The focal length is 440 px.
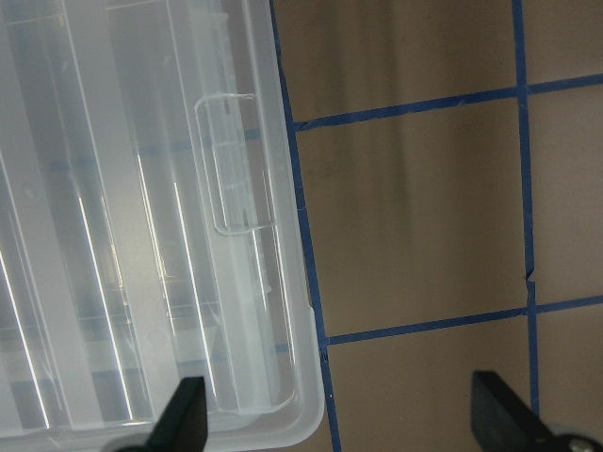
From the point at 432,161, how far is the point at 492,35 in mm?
133

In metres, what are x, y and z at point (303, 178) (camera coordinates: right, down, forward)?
(0.000, -0.050, 0.455)

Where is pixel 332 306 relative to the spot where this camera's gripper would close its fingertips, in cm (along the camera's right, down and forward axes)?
(2.0, 3.2, 32.7)

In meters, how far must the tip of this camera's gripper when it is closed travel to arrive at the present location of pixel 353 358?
0.357

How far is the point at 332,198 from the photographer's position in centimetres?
46.0

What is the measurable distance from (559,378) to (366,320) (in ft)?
0.791

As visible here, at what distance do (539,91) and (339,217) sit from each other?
0.237 metres

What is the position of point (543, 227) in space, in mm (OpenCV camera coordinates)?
(257, 1, 470)

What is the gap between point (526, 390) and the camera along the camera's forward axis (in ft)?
1.685

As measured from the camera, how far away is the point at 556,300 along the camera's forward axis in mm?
488

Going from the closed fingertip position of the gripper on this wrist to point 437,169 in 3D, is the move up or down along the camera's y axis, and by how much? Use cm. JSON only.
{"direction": "up", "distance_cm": 11.7}

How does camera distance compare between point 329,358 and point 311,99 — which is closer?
point 311,99

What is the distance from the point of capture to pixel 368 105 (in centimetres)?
44.1

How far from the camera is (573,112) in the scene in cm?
44.4

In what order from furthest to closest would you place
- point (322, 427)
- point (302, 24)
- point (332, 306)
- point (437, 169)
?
point (322, 427), point (332, 306), point (437, 169), point (302, 24)

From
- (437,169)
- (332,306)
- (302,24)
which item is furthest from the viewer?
(332,306)

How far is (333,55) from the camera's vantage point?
430 millimetres

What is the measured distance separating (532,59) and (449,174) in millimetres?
136

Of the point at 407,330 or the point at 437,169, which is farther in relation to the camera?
the point at 407,330

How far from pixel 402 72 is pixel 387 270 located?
0.678 ft

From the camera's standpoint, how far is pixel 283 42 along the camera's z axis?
0.427 meters

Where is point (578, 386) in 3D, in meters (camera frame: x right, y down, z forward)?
(0.325, 0.190, 0.514)

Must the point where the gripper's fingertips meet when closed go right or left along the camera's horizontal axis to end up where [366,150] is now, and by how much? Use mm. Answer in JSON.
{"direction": "right", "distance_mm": 53}

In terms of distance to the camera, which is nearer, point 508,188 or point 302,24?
point 302,24

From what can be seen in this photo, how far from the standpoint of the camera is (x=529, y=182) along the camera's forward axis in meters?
0.459

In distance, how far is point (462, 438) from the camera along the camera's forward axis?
0.527 m

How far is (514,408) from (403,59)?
380 millimetres
